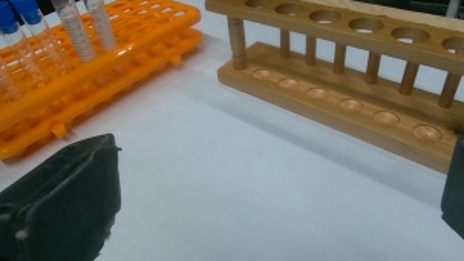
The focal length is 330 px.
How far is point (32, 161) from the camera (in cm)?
28.4
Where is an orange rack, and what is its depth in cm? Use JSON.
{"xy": [11, 126], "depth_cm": 27.8}
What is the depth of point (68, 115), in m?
0.295
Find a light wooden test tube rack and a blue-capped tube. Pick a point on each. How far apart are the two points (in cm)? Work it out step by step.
Light wooden test tube rack: pixel (412, 120), depth: about 25.2 cm
Blue-capped tube: pixel (23, 2), depth: about 24.5 cm
Offset across the image: about 30.4 cm
Depth offset = 25.2 - 24.5 = 0.7 cm
Straight-line distance = sqrt(offset across the image^2 + depth offset^2) = sqrt(30.4^2 + 0.7^2) = 30.4 cm
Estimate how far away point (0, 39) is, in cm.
48.3
